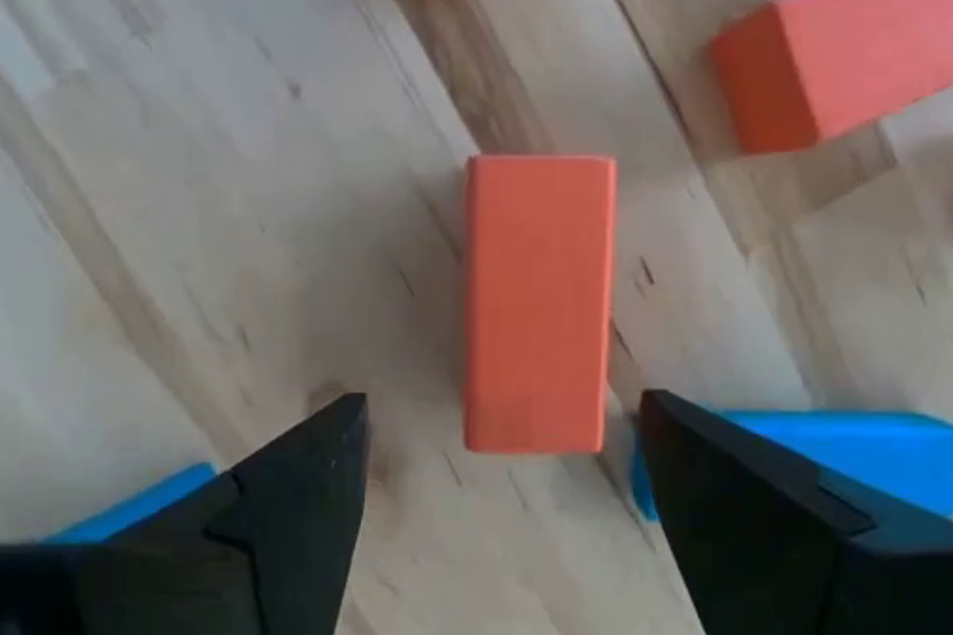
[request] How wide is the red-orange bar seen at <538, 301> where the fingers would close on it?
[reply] approximately 2.9 centimeters
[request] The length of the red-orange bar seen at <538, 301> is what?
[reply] approximately 6.1 centimeters
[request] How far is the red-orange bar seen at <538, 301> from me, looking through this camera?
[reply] approximately 12.3 centimeters
